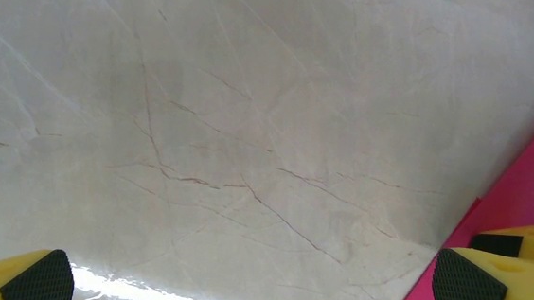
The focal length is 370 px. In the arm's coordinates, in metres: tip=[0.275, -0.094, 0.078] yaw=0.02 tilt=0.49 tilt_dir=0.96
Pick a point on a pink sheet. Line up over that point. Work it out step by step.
Pink sheet: at (522, 200)
Spot straight below the gripper: (204, 205)
Gap right in the image ≈ 0.171 m
Gap up in the image ≈ -0.011 m
Image right, in the arm's axes = (cos(yaw), sin(yaw)) = (cos(0.02), sin(0.02)) = (1.000, 0.020)
Image up, in the arm's axes = (-sin(yaw), cos(yaw)) = (-0.020, 1.000)
Move = gap right * image right + gap up * image up = 0.171 * (1.000, 0.020) + (-0.011) * (-0.020, 1.000) = (0.171, -0.008) m
Target = tip + move = (0.275, -0.094) + (0.171, -0.008) = (0.446, -0.102) m
Length of the move = sqrt(0.171^2 + (-0.008)^2) = 0.171 m
Already lined up (within 0.02 m)? 0.171 >= 0.02, so no
